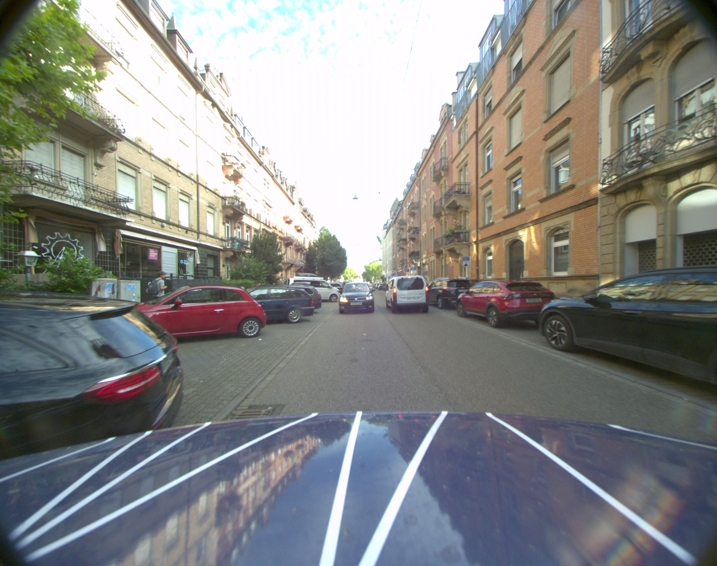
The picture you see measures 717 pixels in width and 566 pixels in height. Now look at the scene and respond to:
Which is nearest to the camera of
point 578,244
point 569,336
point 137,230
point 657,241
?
point 569,336

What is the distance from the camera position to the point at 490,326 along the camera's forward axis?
317 inches

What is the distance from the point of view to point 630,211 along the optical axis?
24.7 ft

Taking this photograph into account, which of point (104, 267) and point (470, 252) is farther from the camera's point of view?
point (470, 252)

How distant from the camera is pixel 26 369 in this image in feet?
4.86

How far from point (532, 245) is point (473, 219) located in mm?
6464

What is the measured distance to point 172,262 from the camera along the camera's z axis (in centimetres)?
1594

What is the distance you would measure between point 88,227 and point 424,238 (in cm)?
2871

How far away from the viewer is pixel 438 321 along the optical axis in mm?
10186

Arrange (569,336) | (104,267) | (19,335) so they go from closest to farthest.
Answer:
(19,335), (569,336), (104,267)

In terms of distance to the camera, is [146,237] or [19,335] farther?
[146,237]

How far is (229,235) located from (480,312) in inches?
888

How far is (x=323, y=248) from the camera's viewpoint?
5088cm

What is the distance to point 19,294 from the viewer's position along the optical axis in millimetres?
5958

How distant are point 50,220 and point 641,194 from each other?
19780 mm

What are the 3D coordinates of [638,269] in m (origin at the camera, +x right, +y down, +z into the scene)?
(8.76, -0.50, 7.91)

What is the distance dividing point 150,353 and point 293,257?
4414 cm

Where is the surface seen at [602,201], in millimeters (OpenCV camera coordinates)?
(8008, -2791, 8306)

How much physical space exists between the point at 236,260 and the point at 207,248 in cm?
431

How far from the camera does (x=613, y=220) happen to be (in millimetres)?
7920

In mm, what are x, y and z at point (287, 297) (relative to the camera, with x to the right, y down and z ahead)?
(-2921, 463, 10219)

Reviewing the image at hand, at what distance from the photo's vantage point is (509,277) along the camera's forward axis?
13864 mm

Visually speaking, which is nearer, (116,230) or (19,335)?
(19,335)
